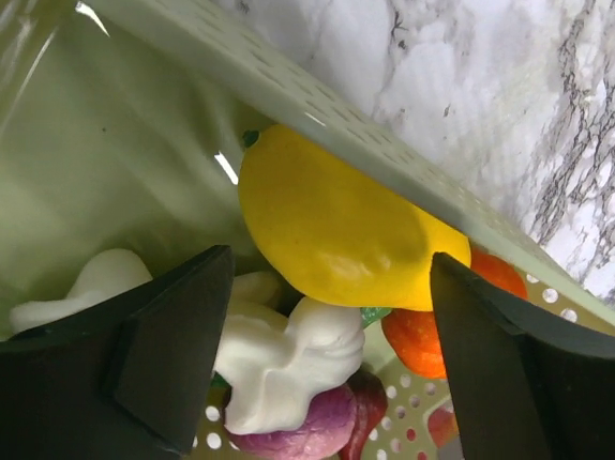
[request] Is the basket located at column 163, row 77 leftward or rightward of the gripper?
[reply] left
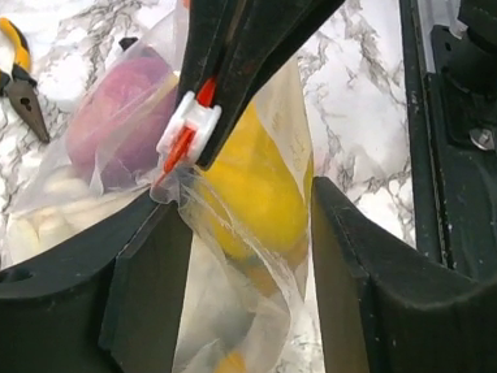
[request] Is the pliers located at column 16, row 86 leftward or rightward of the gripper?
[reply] left
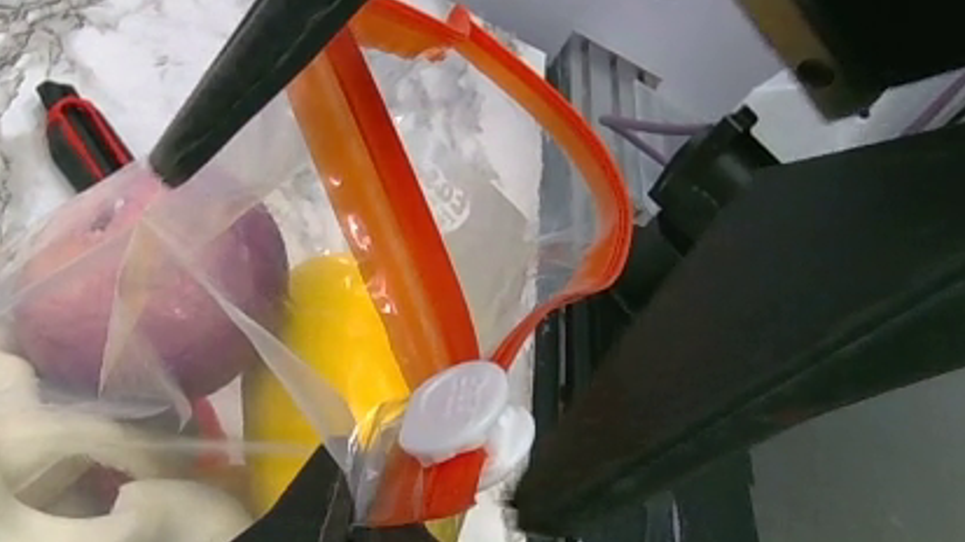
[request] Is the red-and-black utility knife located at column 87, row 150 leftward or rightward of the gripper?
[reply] left
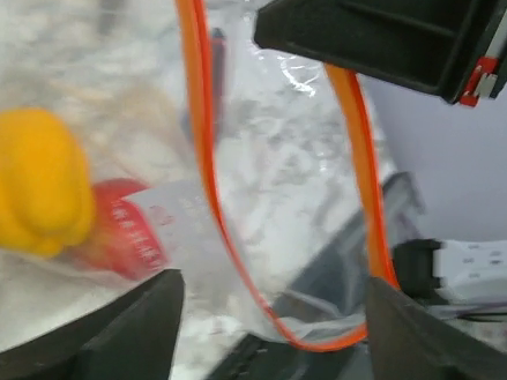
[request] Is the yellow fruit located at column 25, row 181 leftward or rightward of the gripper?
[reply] left
